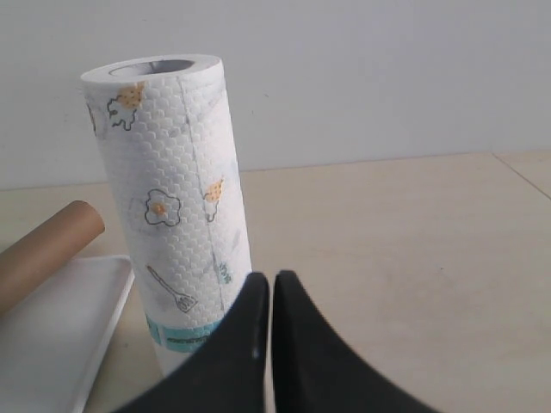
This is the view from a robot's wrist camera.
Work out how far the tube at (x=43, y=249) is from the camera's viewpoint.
452 millimetres.
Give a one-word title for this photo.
Tabletop
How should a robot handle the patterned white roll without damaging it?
Grip it gently around its sides so the soft paper isn't crushed or torn.
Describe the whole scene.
A roll of white paper towels with small printed designs stands upright on a light brown surface. To its left, a brown cylinder lies by a flat white object with rounded corners. Dark gripper fingers reach in from the bottom, and a pale wall is behind.
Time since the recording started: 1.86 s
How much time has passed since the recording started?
1.86 s have passed since the recording started.
